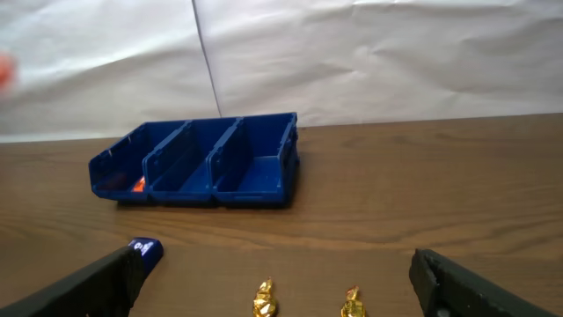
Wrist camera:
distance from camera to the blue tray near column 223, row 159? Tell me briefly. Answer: Around 414 millimetres.
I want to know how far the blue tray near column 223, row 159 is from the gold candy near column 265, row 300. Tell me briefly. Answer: Around 208 millimetres.
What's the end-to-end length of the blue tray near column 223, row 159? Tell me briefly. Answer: Around 316 millimetres, longest side.
